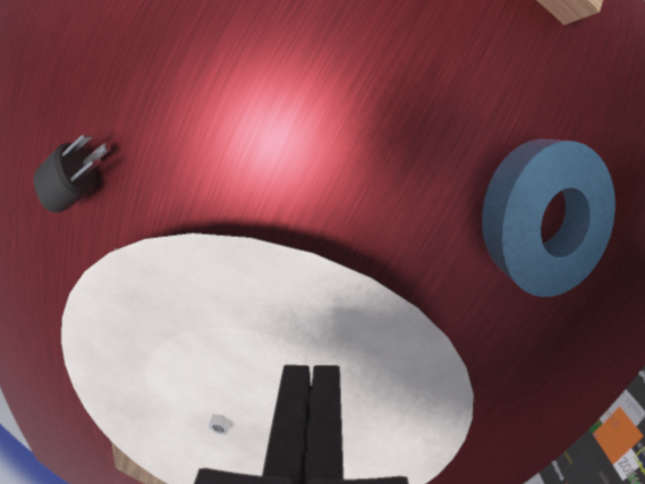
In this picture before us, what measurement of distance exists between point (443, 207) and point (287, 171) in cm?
6.7

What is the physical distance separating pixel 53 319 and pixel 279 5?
0.239m

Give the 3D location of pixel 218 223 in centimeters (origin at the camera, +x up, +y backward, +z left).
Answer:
(0.8, -12.9, 4.6)

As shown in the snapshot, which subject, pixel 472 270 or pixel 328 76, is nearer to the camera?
pixel 328 76

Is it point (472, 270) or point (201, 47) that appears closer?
point (201, 47)

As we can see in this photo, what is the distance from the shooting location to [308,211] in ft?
0.412

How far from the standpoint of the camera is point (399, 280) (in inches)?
5.29

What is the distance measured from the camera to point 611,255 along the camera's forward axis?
0.412ft

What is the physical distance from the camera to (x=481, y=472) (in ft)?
0.646

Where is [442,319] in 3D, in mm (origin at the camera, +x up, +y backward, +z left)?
(-38, -141, -60)

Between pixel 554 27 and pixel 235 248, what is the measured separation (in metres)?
0.177

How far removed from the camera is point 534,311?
13.8cm

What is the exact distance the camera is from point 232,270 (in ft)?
0.375

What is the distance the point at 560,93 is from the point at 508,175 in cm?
5.7

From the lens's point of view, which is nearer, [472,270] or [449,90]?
[449,90]

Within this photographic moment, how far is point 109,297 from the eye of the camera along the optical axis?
0.123 m

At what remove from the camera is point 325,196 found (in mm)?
123
